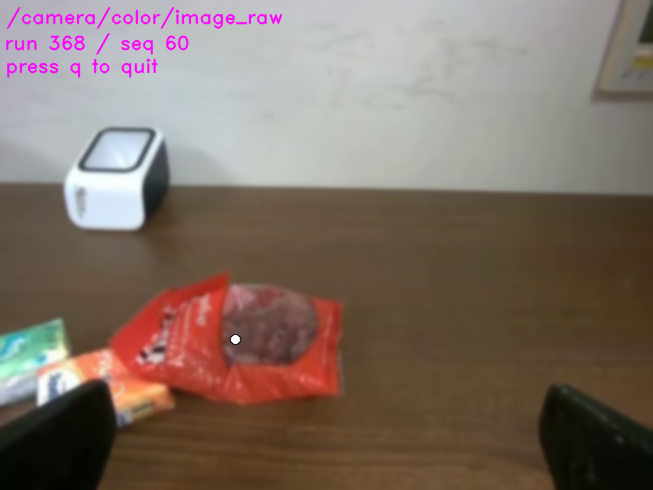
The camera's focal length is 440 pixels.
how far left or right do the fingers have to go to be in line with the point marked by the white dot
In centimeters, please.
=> 6.5 cm to the left
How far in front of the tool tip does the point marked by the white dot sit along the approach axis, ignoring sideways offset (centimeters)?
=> 18.1 cm
